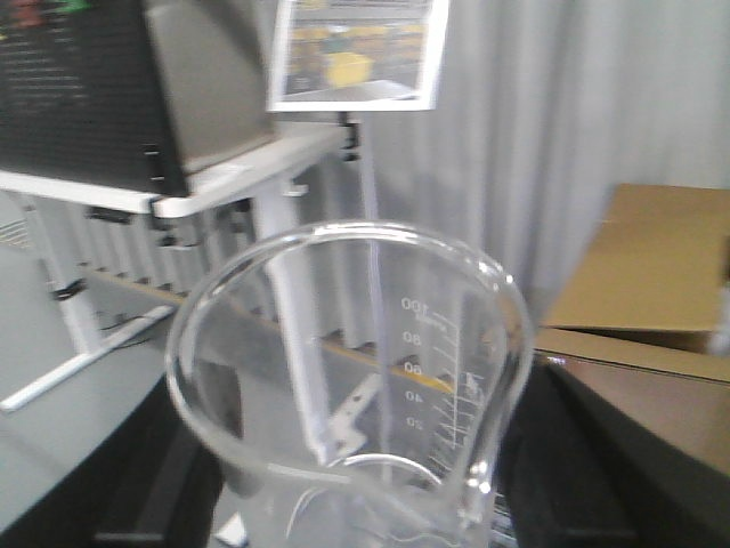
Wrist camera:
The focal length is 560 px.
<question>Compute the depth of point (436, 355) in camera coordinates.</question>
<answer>13.4 cm</answer>
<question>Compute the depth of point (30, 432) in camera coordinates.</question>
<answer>168.4 cm</answer>
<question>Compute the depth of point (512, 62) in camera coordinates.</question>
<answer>134.7 cm</answer>
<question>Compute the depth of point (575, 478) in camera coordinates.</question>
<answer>8.2 cm</answer>
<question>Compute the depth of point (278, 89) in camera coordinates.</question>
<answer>98.2 cm</answer>
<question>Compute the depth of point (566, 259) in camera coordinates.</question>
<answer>152.0 cm</answer>
